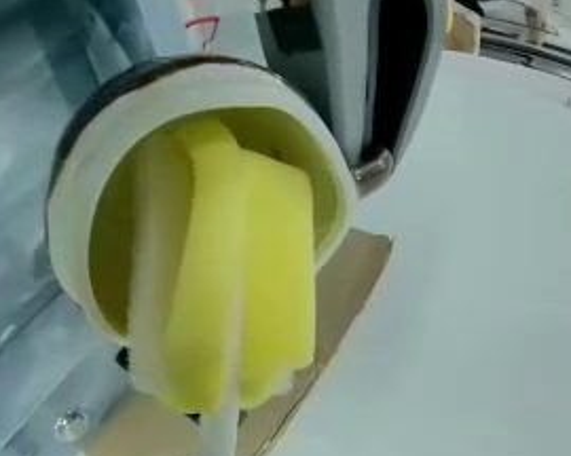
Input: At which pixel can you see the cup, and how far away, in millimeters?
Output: x=77, y=172, 60 mm
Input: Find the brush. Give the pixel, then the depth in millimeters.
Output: x=216, y=269, 89 mm
